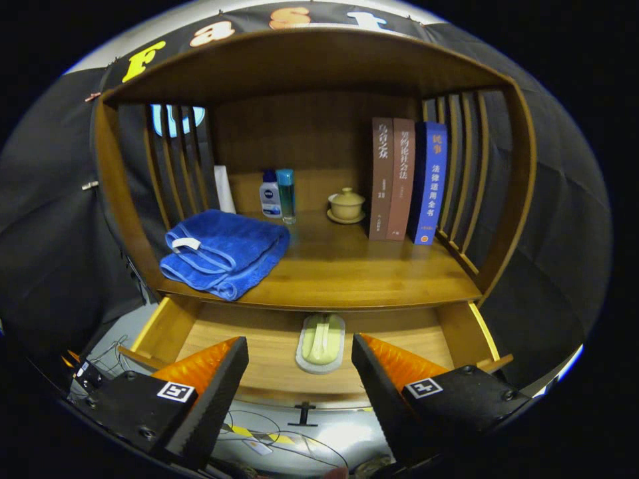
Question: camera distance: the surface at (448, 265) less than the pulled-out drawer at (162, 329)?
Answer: no

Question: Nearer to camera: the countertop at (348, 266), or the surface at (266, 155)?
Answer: the countertop at (348, 266)

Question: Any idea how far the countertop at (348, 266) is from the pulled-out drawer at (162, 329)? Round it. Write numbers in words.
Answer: thirty-three centimetres

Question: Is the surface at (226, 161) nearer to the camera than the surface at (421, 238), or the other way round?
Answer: the surface at (421, 238)

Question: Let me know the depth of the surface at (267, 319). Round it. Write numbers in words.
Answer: thirty-seven centimetres

